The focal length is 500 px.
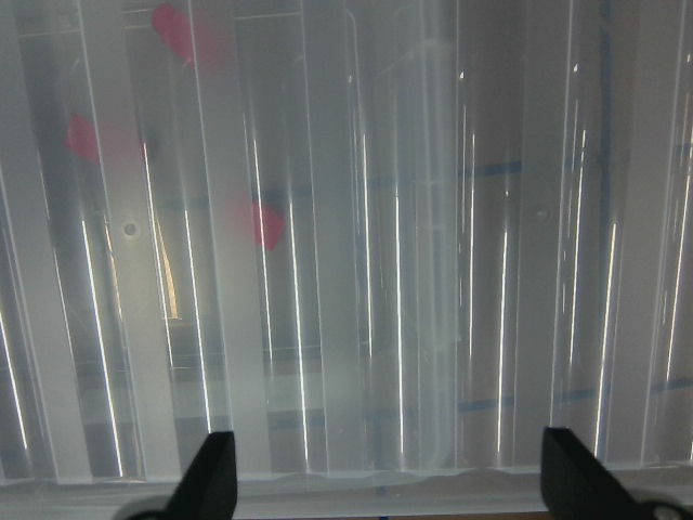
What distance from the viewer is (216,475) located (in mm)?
124

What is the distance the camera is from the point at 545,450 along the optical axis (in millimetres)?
145

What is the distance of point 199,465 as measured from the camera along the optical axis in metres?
0.12

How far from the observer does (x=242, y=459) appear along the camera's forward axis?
0.34m
